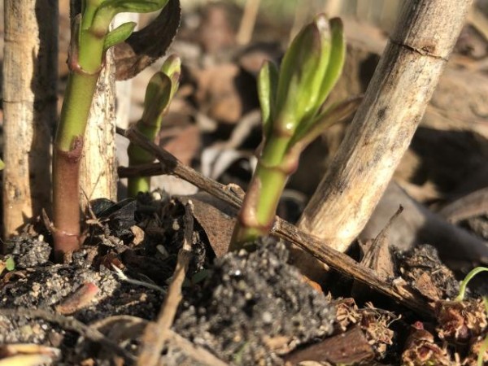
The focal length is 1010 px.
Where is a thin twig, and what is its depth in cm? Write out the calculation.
Pixel: (286, 228)
Opposite edges: (118, 131), (433, 314)
Size in the image = sqrt((433 - 118)**2 + (314 - 131)**2) = 364 px
Actual size ~ 8.6 cm
Depth = focal length * actual size / size in the image = 1010 * 8.6 / 364 = 23.9 cm
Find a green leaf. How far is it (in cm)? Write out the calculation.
Pixel: (303, 74)
Opposite edges: (286, 130), (320, 14)
Size in the image = sqrt((320 - 286)**2 + (130 - 14)**2) = 121 px
Actual size ~ 2.4 cm
Depth = focal length * actual size / size in the image = 1010 * 2.4 / 121 = 20.0 cm
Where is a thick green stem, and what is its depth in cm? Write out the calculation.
Pixel: (74, 140)
Opposite edges: (58, 260), (82, 24)
Size in the image = sqrt((82 - 58)**2 + (260 - 24)**2) = 237 px
Actual size ~ 5.3 cm
Depth = focal length * actual size / size in the image = 1010 * 5.3 / 237 = 22.6 cm
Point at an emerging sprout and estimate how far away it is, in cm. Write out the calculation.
Pixel: (292, 118)
Opposite edges: (238, 248), (333, 19)
Size in the image = sqrt((333 - 238)**2 + (248 - 19)**2) = 248 px
Actual size ~ 4.9 cm
Depth = focal length * actual size / size in the image = 1010 * 4.9 / 248 = 20.0 cm
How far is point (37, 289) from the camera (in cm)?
23.0
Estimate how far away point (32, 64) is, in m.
0.248
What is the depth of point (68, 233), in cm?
24.2
